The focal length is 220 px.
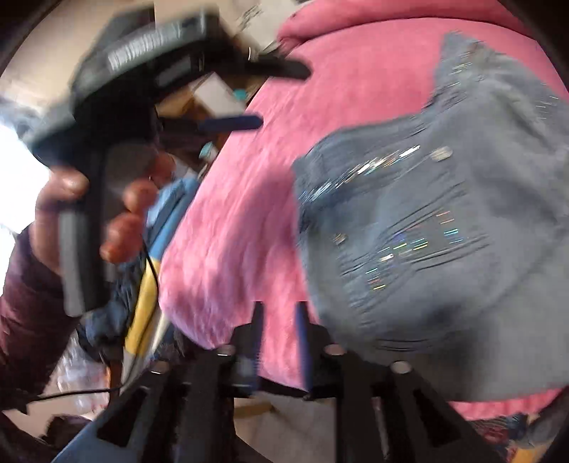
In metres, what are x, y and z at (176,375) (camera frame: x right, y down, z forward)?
(-0.038, 0.047, 0.065)

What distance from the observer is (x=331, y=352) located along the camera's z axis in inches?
2.73

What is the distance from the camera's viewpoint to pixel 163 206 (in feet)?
2.473

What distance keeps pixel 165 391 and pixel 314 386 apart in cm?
4.9

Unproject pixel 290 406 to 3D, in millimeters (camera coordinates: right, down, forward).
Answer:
(40, 617, 702)

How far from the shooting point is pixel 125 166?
72 mm

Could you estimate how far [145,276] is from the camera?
0.670m

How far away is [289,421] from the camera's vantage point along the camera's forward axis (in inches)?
26.44

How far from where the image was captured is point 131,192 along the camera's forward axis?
75 mm

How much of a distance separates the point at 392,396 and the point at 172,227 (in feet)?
2.578

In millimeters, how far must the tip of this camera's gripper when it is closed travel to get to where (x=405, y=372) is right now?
84

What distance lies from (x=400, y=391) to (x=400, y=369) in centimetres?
1.1

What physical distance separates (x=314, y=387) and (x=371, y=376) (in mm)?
18

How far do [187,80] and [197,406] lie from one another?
129 mm

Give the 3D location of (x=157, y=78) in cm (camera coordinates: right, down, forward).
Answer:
(-5.7, -7.9, 6.7)

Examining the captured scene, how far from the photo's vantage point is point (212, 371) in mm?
67

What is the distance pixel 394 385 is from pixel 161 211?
0.871 m

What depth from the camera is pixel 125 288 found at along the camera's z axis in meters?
0.667

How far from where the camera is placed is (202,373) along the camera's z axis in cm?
6.4
